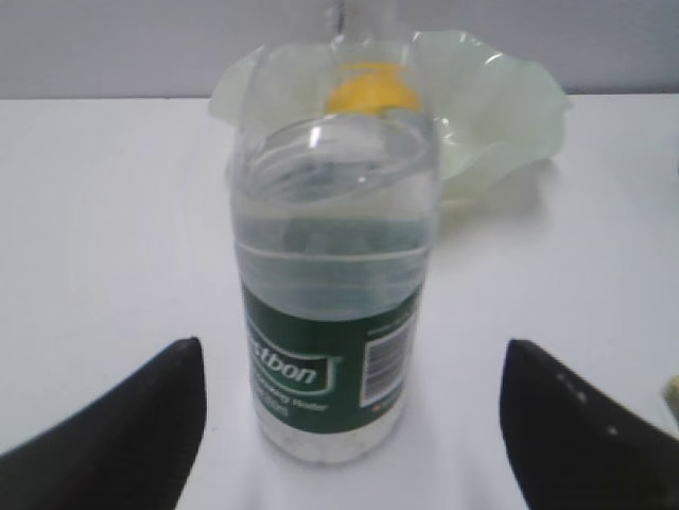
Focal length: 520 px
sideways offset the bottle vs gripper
0.4 cm to the left
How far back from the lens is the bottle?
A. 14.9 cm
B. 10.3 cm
A. 14.9 cm
